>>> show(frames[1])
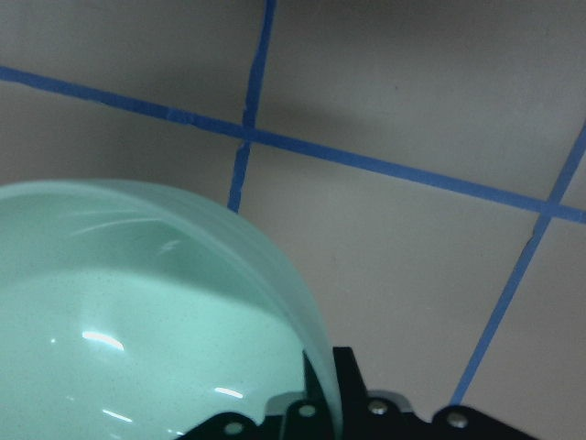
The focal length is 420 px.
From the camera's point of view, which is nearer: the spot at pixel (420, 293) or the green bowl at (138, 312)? The green bowl at (138, 312).
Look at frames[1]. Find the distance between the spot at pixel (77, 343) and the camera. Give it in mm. Around 178 mm.
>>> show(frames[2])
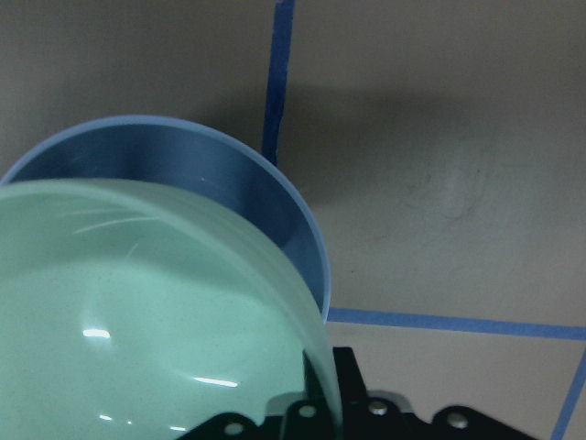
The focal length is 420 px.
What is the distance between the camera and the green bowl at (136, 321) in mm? Around 189 mm.
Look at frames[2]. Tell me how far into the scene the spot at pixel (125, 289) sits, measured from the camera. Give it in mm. Around 185 mm.
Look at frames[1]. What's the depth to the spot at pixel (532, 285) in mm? Around 346 mm.
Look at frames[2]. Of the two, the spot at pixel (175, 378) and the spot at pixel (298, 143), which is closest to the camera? The spot at pixel (175, 378).
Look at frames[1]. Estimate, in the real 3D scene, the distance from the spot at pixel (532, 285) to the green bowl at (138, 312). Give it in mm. Around 309 mm.
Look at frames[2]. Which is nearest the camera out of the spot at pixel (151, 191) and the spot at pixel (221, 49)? The spot at pixel (151, 191).
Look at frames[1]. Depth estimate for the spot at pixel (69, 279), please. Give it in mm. Around 173 mm.
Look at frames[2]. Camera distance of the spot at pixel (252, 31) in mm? Around 220 mm.
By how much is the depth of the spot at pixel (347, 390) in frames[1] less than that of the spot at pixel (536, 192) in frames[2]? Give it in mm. 132 mm.
